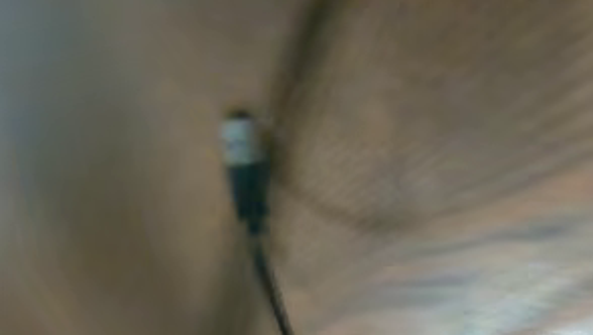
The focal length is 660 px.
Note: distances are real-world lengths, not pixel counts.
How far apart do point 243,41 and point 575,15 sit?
9.5cm

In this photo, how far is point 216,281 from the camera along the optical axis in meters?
0.267

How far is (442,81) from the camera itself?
0.487 ft

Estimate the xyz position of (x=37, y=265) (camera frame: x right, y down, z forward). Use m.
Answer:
(-0.149, 0.058, 0.403)

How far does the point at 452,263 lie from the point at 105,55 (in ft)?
0.458

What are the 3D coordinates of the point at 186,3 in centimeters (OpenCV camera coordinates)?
(-3.0, -4.5, 19.6)

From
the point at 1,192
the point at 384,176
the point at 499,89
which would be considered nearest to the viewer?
the point at 499,89

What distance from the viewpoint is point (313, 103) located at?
0.180 meters

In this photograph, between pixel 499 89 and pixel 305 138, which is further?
pixel 305 138

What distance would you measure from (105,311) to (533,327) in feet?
0.877

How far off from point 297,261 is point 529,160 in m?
0.101

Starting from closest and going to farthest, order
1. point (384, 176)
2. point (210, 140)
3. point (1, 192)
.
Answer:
point (384, 176) < point (210, 140) < point (1, 192)

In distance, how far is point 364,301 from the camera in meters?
0.208

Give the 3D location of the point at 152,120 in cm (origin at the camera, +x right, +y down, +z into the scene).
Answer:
(-4.9, -1.6, 23.9)

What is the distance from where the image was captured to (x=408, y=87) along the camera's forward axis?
156 millimetres

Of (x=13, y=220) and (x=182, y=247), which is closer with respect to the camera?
(x=182, y=247)

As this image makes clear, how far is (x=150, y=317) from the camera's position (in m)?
0.334

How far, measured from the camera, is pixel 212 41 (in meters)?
0.197

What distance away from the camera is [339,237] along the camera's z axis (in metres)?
0.200

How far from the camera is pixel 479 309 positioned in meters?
0.174

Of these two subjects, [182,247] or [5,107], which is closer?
[182,247]

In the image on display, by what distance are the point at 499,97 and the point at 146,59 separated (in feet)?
0.409
